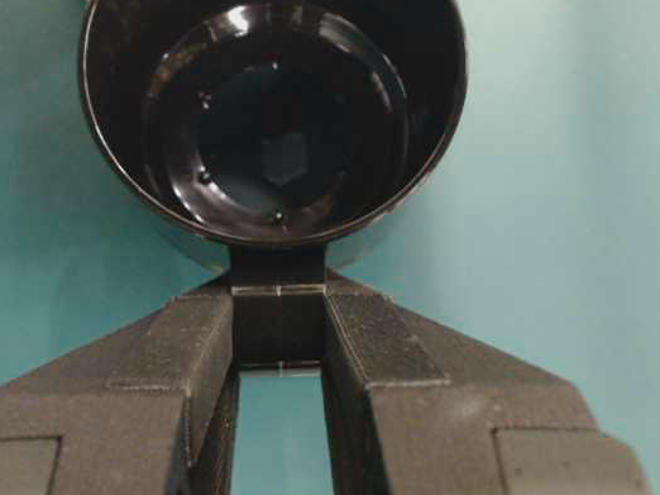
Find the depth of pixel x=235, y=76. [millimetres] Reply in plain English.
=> It's 180 mm away.
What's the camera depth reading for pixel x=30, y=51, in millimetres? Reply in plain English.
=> About 207 mm from the camera.
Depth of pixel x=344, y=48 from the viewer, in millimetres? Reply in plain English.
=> About 176 mm.
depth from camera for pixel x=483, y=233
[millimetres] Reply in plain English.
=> 200 mm from the camera.
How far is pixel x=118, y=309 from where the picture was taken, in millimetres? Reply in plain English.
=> Approximately 195 mm.
